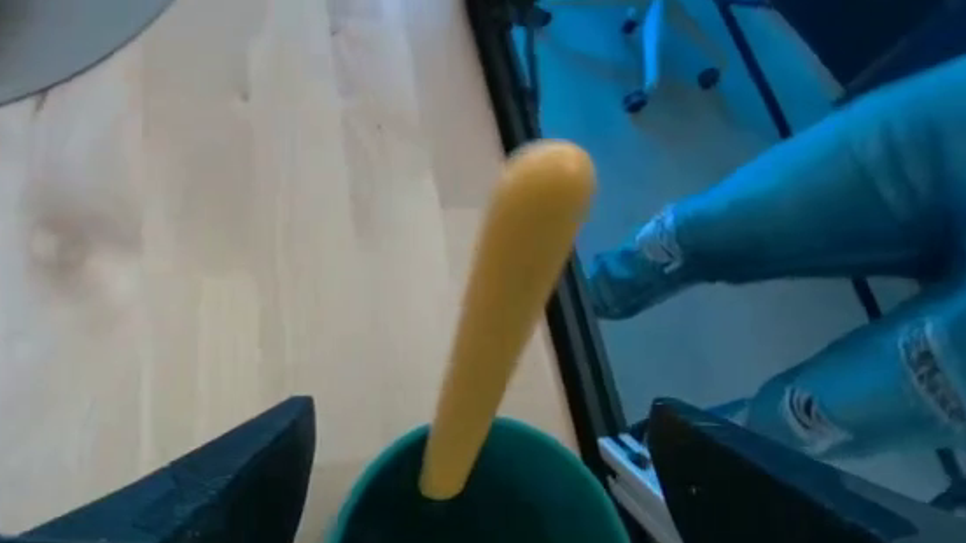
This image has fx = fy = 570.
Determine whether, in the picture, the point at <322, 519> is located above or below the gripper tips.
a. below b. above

a

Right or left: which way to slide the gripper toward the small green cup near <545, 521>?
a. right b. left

a

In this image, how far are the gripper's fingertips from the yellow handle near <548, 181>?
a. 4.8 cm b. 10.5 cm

a

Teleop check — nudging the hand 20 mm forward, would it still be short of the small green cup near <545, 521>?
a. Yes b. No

a

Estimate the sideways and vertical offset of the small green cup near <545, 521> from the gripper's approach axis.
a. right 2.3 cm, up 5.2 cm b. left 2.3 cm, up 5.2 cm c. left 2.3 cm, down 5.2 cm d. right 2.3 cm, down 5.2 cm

d

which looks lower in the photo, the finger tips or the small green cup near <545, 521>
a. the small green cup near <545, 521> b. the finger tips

a

